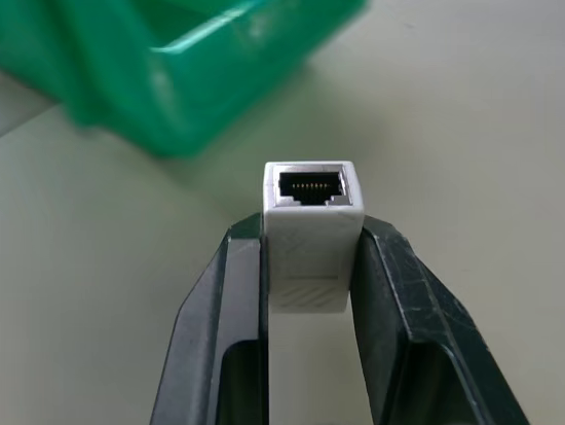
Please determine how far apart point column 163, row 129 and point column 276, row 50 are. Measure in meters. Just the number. 0.052
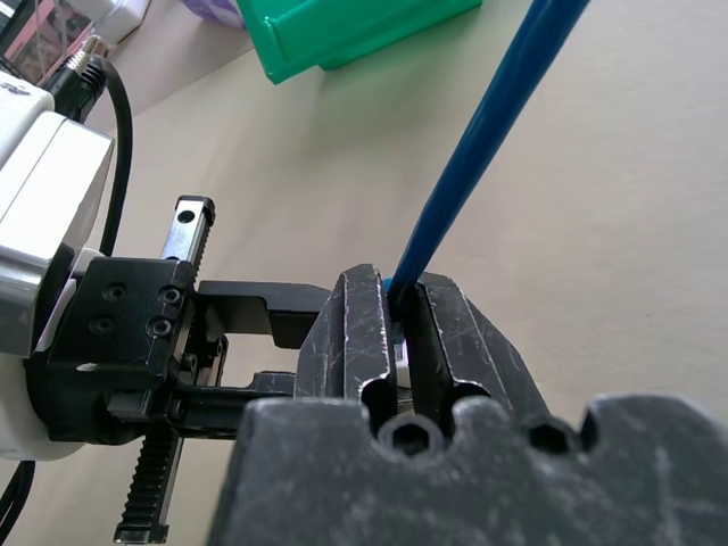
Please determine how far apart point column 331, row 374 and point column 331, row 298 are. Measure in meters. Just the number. 0.020
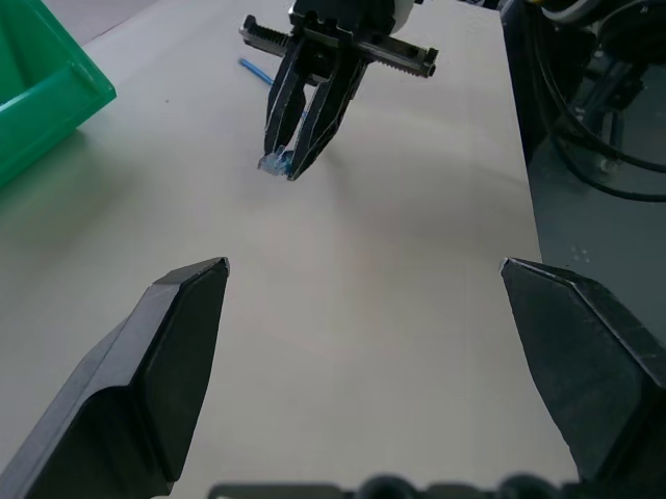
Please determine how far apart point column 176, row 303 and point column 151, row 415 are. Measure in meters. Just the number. 0.019
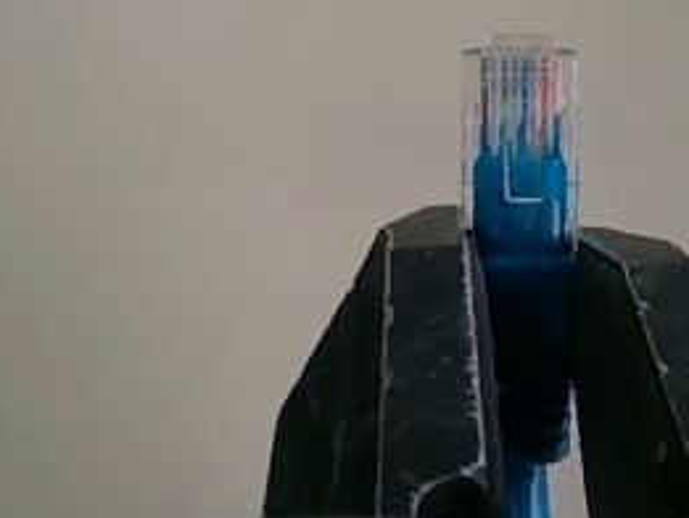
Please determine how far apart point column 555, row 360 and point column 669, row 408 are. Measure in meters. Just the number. 0.027
